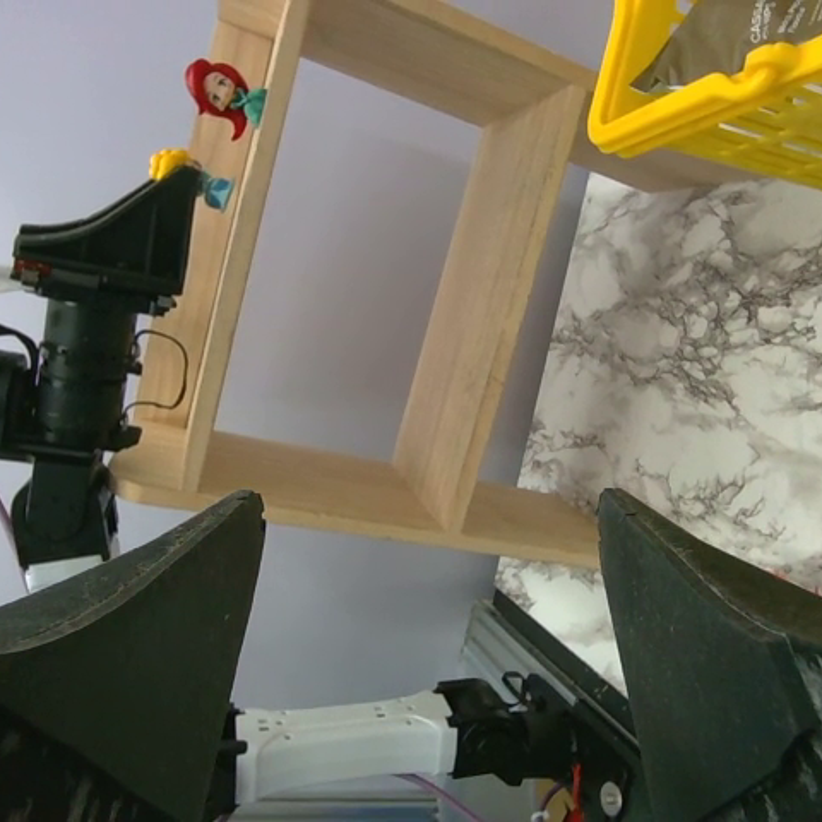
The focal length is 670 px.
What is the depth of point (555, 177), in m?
0.52
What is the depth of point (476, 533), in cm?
58.5
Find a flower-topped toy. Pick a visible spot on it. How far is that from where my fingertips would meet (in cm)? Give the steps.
Where the fingertips would meet: pixel (427, 503), depth: about 14.9 cm
Flower-topped toy: pixel (220, 89), depth: about 45.6 cm
Ahead = object depth - fingertip depth = 45.6 - 14.9 = 30.7 cm
Right of the fingertips: about -15.5 cm
Down from the fingertips: about -24.2 cm
Distance = sqrt(ahead^2 + right^2 + down^2) = sqrt(30.7^2 + (-15.5)^2 + (-24.2)^2) = 42.1 cm
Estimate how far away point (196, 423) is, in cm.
48.6
